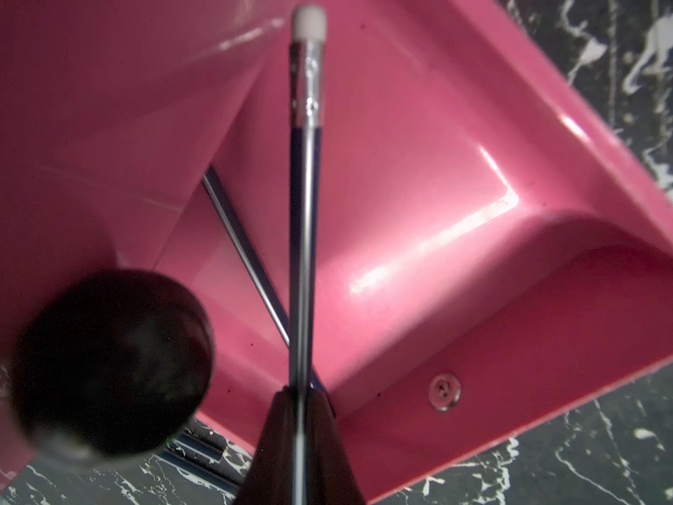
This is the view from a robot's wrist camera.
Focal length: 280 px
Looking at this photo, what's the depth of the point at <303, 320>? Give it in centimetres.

Somewhere near 7.4 centimetres.

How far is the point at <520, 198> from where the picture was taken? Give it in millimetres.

It's about 107 millimetres away.

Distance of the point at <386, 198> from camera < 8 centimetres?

No

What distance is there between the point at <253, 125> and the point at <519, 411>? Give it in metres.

Around 0.128 metres, point to point.

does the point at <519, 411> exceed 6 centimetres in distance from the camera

Yes

